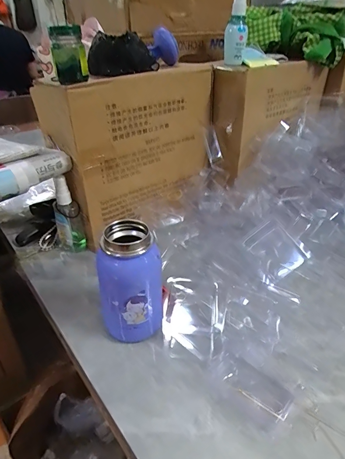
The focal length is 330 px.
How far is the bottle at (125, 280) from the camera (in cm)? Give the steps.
Edge pixels: (127, 219), (130, 343)
Actual size: about 14.8 cm
Size in pixels = sqrt((130 - 127)^2 + (343 - 219)^2) = 124 px
Depth = focal length * actual size / size in pixels = 330 * 14.8 / 124 = 39.4 cm
